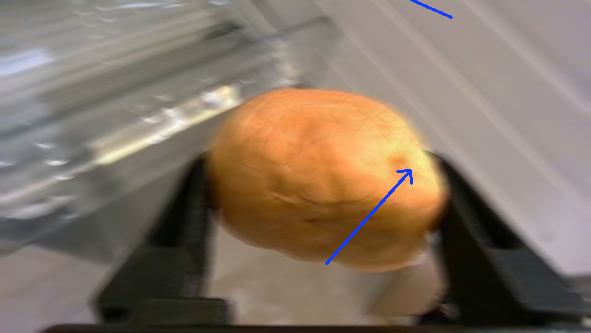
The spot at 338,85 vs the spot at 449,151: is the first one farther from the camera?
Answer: yes
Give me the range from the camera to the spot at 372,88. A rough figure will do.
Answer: That's 35cm.
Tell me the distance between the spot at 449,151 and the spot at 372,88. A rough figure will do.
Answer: roughly 11cm
